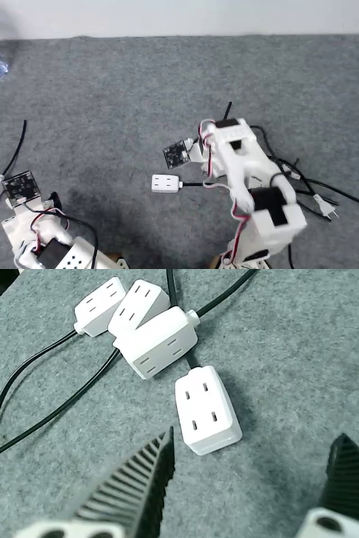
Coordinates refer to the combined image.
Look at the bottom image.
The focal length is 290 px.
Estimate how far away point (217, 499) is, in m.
0.155
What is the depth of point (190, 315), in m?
0.187
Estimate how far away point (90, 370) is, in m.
0.228
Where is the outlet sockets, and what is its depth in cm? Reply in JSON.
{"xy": [206, 409], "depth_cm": 15.4}
